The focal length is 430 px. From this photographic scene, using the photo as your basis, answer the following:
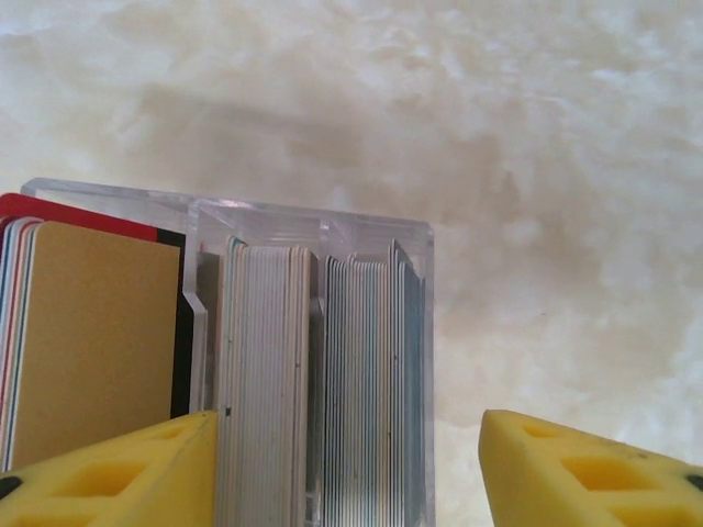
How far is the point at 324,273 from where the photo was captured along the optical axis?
10.1 centimetres

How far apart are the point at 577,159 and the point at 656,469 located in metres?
0.166

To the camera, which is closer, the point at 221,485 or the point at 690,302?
the point at 221,485

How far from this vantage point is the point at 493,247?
183 mm

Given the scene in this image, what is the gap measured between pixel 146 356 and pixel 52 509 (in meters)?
0.035

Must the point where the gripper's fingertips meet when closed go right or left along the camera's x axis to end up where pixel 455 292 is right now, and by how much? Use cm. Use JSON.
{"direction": "right", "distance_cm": 4.2}

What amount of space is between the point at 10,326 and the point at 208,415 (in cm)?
3.8

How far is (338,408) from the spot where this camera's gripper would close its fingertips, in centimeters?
0.9

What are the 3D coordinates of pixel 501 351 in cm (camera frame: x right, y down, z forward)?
(6.2, 3.5, 17.8)

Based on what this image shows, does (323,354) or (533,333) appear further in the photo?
(533,333)

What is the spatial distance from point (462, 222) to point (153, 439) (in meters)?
0.143

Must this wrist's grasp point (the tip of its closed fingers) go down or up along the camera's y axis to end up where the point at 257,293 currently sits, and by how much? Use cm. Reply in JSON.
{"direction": "up", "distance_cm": 3.0}

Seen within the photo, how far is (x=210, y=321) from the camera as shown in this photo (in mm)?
96

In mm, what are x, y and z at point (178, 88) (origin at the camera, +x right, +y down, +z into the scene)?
(-66, -68, 163)

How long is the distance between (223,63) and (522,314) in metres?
0.159

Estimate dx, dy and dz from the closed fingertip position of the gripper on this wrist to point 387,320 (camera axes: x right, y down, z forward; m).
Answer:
(0.008, -0.023, 0.007)

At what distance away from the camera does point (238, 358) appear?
92 mm

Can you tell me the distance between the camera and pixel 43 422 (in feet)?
0.247

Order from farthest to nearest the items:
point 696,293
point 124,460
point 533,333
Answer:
point 696,293, point 533,333, point 124,460

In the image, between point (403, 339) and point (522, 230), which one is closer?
point (403, 339)

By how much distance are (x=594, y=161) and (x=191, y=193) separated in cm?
17.9

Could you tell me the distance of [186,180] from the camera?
6.29 inches

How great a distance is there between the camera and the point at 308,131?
0.564ft

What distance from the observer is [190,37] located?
0.166 m

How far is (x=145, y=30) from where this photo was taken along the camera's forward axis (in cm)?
16.3

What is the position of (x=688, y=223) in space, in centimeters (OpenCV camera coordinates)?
(16.3, -2.2, 20.7)

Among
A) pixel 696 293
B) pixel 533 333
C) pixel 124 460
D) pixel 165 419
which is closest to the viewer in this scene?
pixel 124 460
